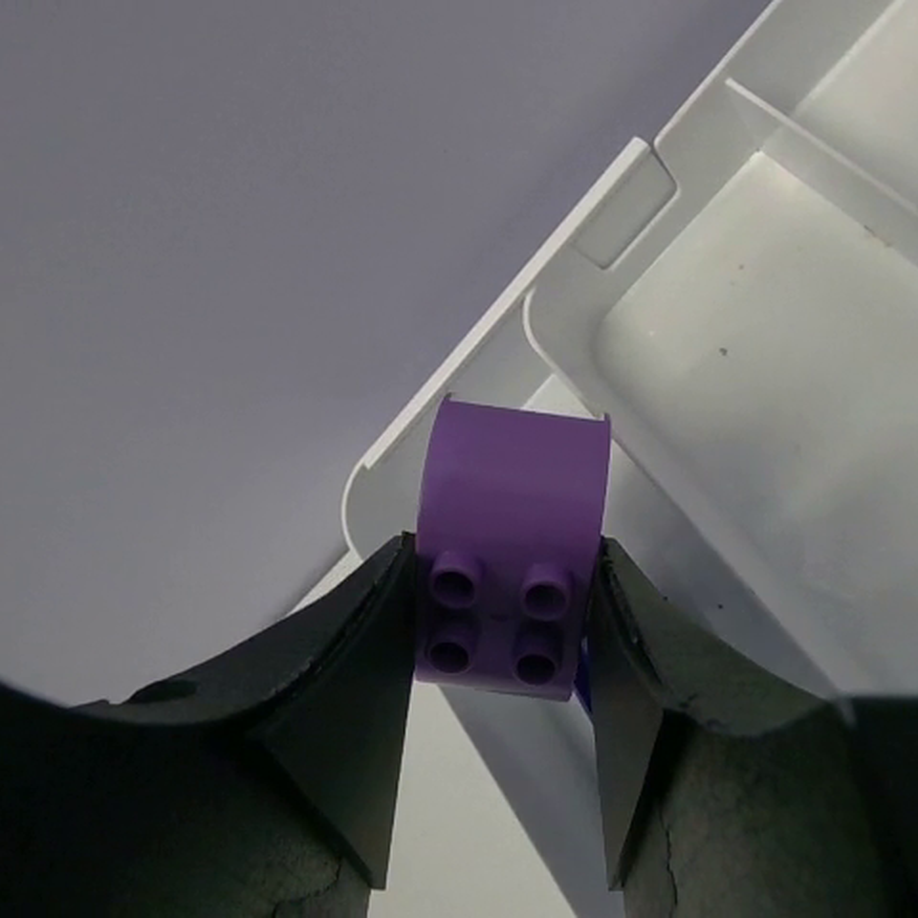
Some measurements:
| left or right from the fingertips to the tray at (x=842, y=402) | Right |
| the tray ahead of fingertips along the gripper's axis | 2.0 inches |
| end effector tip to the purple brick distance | 0.8 inches |
